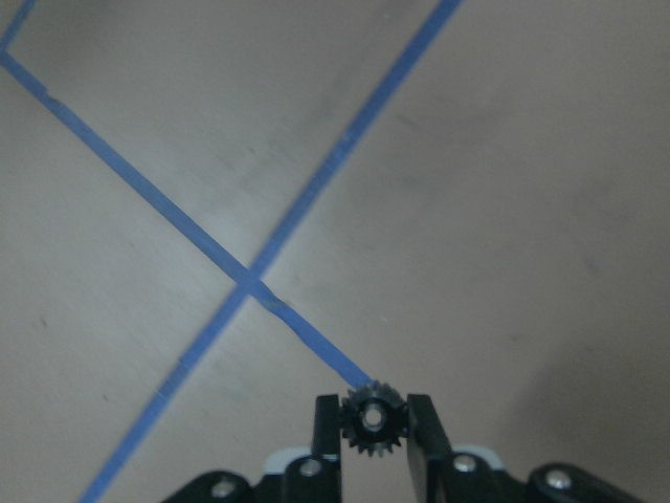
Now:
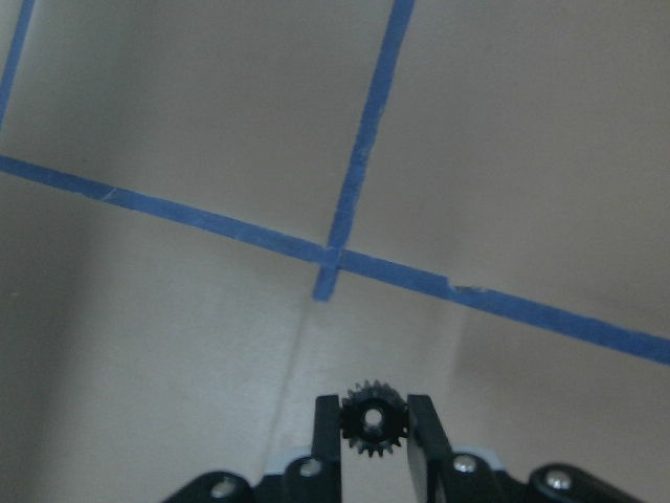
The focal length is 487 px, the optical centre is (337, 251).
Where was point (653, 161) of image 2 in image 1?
[173, 57]
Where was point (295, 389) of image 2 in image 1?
out of view
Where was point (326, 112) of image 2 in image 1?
out of view
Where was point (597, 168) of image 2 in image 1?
[146, 50]
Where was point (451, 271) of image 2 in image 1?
[53, 88]
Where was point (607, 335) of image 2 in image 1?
[109, 155]
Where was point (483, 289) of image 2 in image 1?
[64, 105]
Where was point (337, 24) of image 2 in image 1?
out of view
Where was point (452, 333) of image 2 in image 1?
[39, 127]
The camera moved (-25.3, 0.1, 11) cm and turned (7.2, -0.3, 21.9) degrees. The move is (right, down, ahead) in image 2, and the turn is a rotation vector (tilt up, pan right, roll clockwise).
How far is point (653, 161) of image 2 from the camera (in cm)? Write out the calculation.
In image 1: (173, 57)
Lens distortion: small
Corrected for the turn = (173, 57) rotated by (-7.2, 0.3, -21.9) degrees = (134, 195)
Shift in x = 134 − 653 = -519 px
Pixels from centre = 134 − 337 = -203 px
Depth = (focal length × move right − pixels from centre × move ahead) ÷ shift = (487 × (-25.3) − (-203) × 11) ÷ (-519) = (-12321.1 − (-2233)) ÷ (-519) = -10088.1 ÷ (-519) = 19.4 cm
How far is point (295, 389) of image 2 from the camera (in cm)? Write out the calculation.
In image 1: out of view, so can't triangulate
Depth ≈ 23.4 cm
